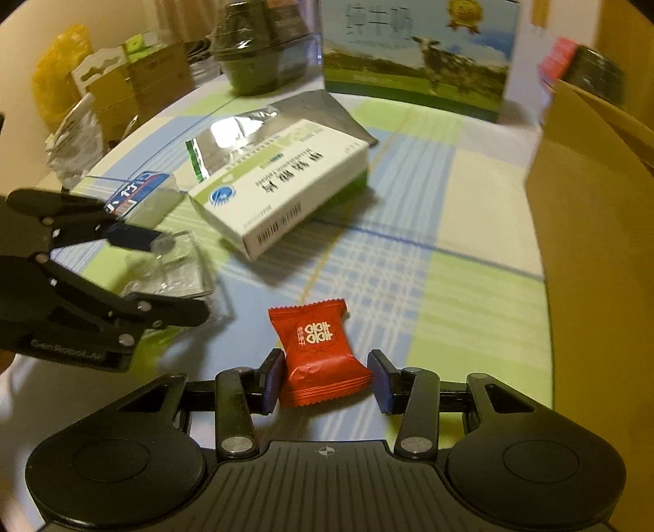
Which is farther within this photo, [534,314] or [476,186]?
[476,186]

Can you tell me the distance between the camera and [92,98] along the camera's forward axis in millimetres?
681

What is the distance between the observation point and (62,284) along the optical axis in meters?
0.102

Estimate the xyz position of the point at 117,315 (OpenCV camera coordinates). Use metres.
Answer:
(-0.094, 0.014, 0.116)

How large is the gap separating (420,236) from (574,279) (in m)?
0.123

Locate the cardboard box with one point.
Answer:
(601, 213)

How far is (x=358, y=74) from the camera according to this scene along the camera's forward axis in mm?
377

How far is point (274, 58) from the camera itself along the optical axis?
380 mm

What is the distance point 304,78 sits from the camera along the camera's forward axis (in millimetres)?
471

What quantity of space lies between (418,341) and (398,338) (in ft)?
0.042

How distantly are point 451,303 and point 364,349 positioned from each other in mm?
68

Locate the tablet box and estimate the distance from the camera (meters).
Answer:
(282, 192), 0.187 meters

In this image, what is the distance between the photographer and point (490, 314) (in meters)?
0.187

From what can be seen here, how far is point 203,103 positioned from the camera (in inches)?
17.19

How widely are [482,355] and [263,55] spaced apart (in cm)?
47.4

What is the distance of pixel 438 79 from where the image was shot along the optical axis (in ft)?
1.112

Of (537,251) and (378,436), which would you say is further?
(537,251)

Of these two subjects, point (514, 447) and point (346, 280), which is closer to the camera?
point (514, 447)

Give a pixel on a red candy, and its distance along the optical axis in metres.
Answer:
(321, 352), 0.136 metres

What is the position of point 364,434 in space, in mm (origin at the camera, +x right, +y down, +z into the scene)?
(21, 80, 148)
